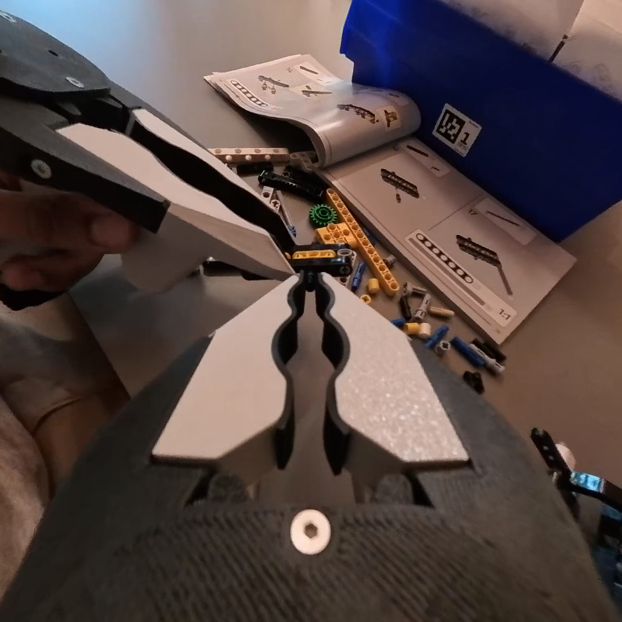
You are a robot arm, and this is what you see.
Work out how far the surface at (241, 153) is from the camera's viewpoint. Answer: Roughly 268 millimetres.
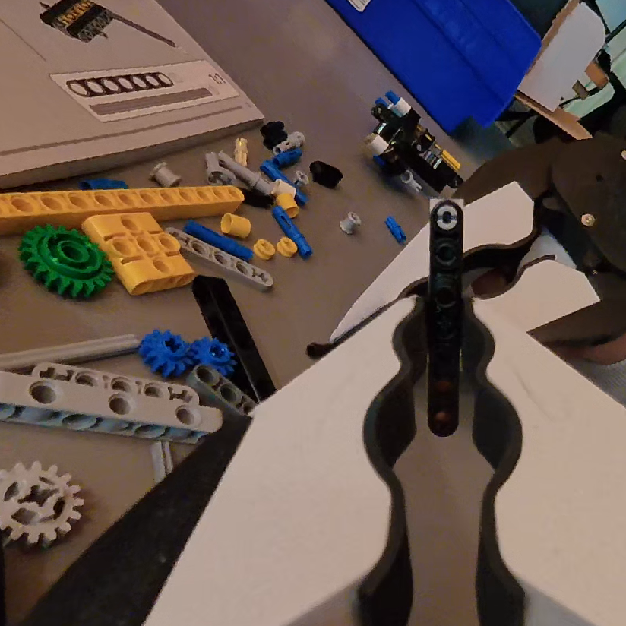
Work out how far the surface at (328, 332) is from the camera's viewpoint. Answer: Roughly 240 millimetres.
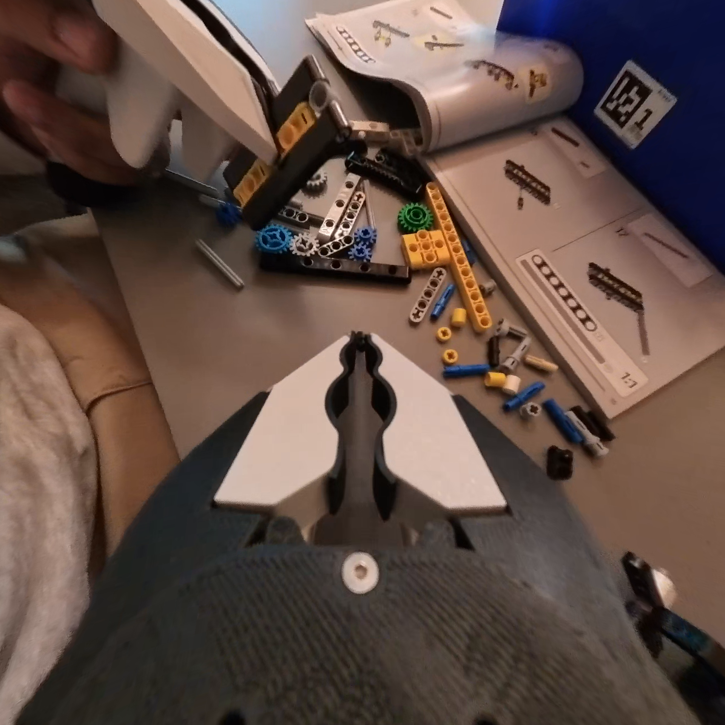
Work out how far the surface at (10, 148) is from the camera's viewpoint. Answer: Roughly 157 millimetres.
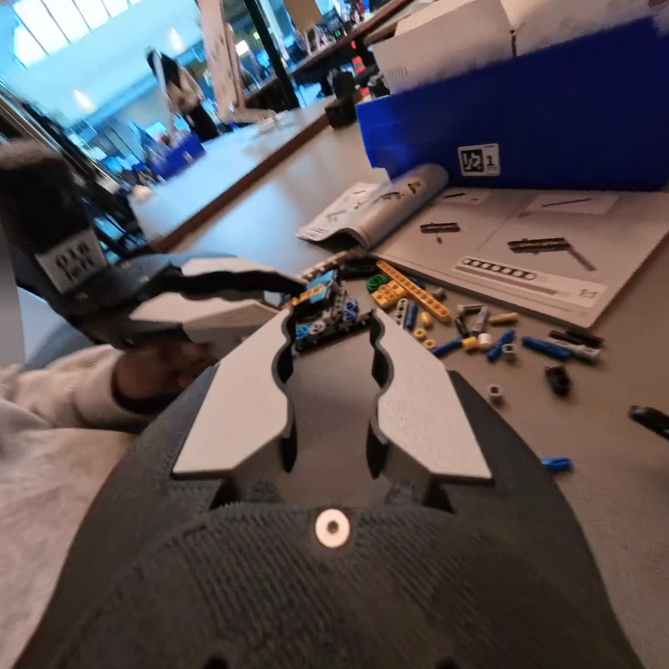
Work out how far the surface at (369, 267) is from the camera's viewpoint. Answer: Roughly 282 millimetres.
